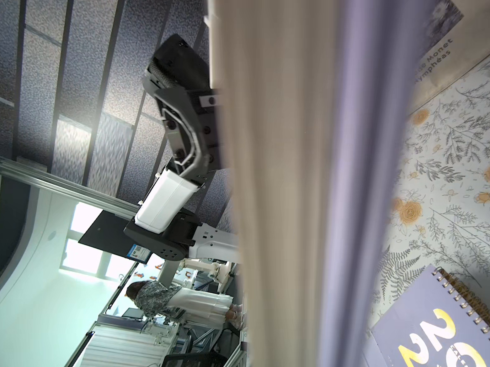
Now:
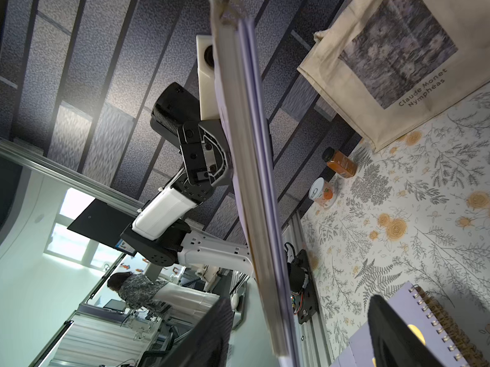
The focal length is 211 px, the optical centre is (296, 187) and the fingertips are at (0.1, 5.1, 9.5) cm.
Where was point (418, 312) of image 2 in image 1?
[445, 295]
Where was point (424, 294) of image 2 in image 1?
[448, 276]
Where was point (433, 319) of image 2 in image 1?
[461, 301]
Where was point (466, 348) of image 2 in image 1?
out of view
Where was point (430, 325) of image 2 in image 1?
[459, 308]
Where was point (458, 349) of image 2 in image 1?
out of view
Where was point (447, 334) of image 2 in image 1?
[479, 315]
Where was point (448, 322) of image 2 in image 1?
[477, 303]
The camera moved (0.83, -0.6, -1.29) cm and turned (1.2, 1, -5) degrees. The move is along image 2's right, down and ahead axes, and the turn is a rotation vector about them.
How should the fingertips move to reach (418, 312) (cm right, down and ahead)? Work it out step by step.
Match in image 1: (445, 295)
Lens distortion: small
Corrected for the turn = (445, 295) rotated by (-1.2, -1, 5) degrees = (431, 312)
Disparity in x = 431 - 418 = 13 px
Pixels from centre = 431 - 296 = 135 px
Depth = (focal length * move right - pixels from centre * move ahead) / disparity = (211 * 0.83 - 135 * (-1.29)) / 13 = (175.13 - (-174.15)) / 13 = 349.28 / 13 = 26.9 cm
Right of the camera: about 15.6 cm
Down from the camera: about 14.9 cm
Offset = (right, down, depth) - fingertips = (15.6, 14.9, 26.9) - (0.1, 5.1, 9.5) = (15.5, 9.8, 17.4) cm
Between the fingers? no
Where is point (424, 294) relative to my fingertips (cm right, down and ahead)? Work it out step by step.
Match in image 1: (448, 276)
Lens distortion: small, but non-square pixels can throw off triangulation
Depth by eye: about 27.8 cm
Right of the camera: about 16.8 cm
Down from the camera: about 13.2 cm
Offset = (right, down, depth) - fingertips = (16.8, 13.2, 27.8) - (0.1, 5.1, 9.5) = (16.7, 8.1, 18.3) cm
Between the fingers? no
